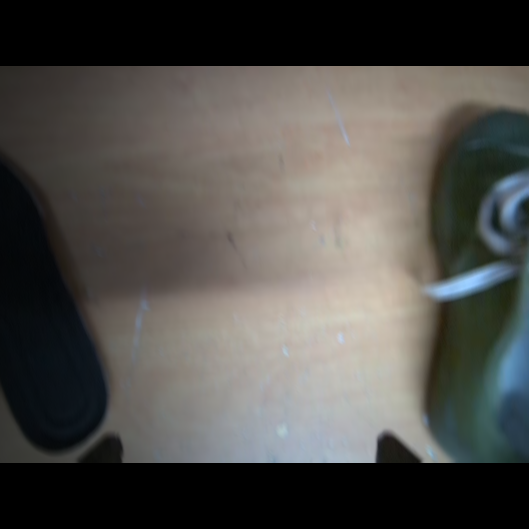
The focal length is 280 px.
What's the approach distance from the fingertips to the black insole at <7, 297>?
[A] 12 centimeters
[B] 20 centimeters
[A]
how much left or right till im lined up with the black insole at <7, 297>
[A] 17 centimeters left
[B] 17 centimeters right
[A]
